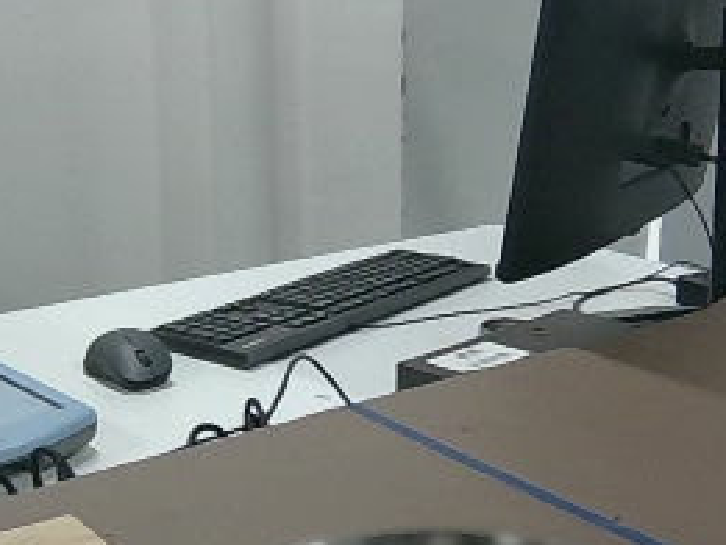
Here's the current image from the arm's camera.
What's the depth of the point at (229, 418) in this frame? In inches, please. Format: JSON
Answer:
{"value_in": 43.6}
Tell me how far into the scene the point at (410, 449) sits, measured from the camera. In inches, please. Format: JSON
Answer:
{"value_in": 30.3}
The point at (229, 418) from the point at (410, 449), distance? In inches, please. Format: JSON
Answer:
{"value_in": 14.6}
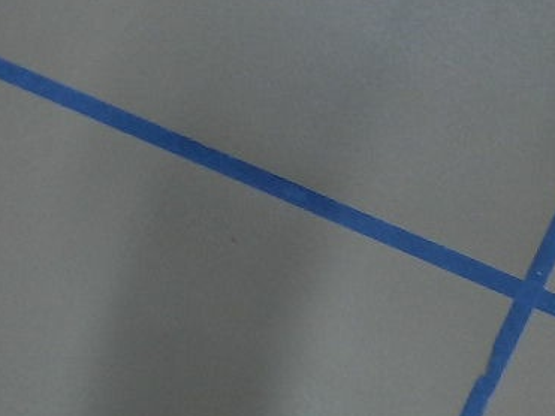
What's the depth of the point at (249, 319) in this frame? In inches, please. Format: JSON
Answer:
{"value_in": 13.2}
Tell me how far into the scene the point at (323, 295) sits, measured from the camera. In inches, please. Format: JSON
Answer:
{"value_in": 13.1}
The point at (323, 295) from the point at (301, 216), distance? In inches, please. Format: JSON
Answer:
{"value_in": 1.6}
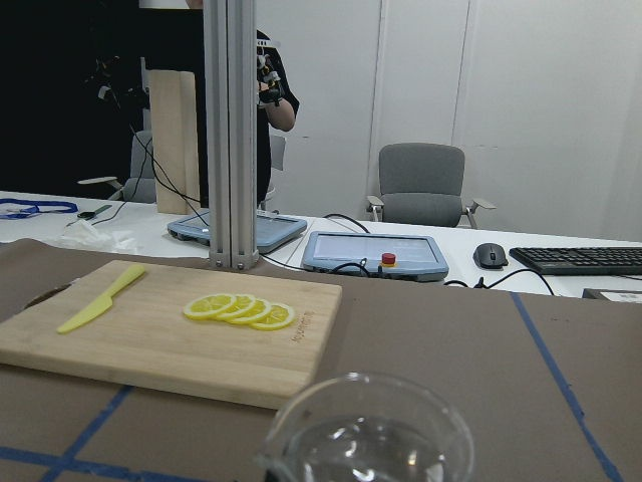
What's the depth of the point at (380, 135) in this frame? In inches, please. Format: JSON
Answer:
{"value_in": 96.9}
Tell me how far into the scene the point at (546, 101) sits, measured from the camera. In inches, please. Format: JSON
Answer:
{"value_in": 90.7}
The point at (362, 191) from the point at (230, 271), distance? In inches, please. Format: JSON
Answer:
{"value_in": 77.1}
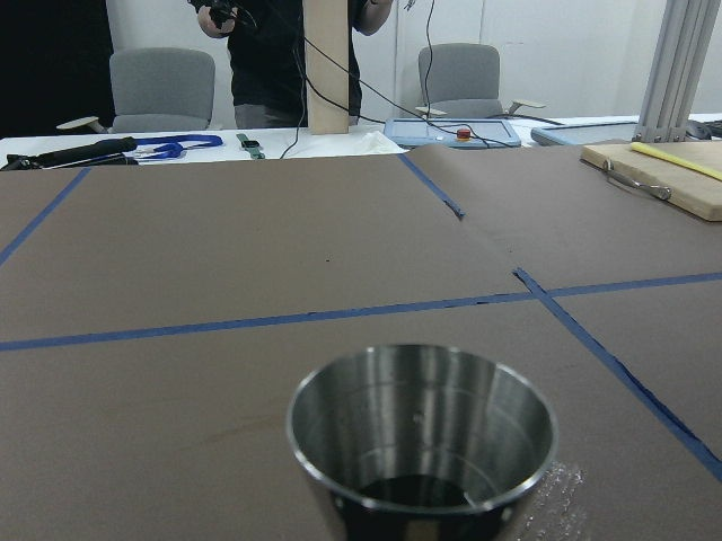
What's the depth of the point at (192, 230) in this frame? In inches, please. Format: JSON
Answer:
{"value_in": 19.2}
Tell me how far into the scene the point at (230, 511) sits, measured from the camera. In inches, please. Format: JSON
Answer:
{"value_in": 8.7}
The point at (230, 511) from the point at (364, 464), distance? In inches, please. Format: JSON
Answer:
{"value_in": 2.4}
